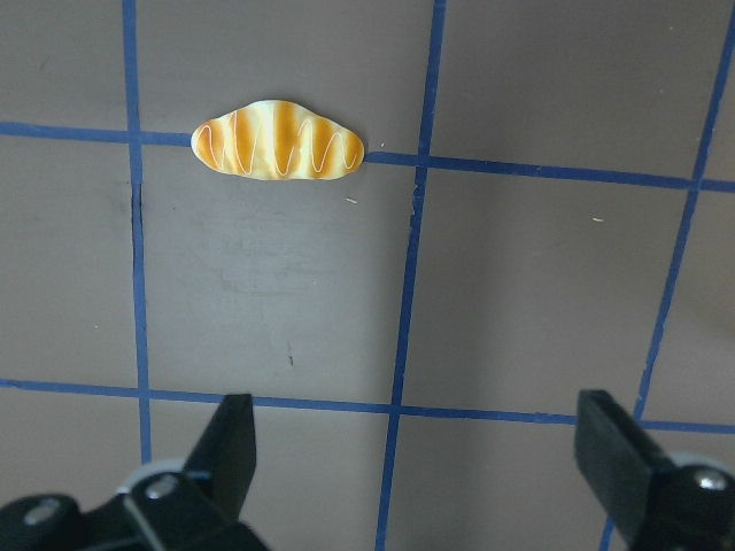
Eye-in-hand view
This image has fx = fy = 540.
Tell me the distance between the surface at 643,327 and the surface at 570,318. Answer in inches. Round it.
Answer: 3
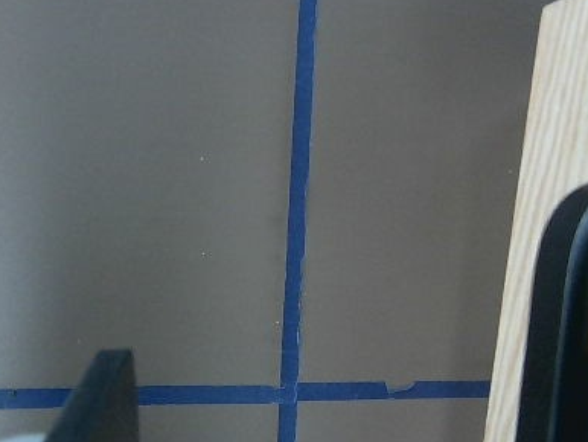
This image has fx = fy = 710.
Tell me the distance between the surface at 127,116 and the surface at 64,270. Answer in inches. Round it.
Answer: 3
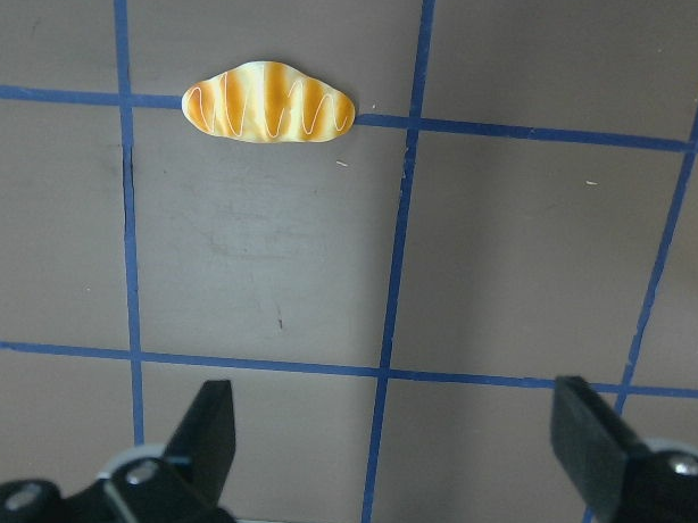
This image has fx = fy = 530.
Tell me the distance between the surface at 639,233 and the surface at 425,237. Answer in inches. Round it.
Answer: 8
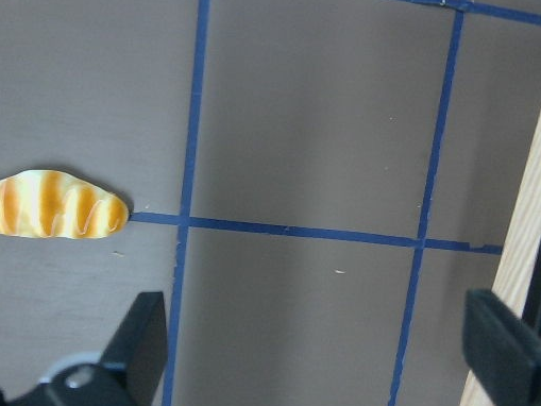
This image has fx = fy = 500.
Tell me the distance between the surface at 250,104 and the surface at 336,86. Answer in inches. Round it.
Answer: 3
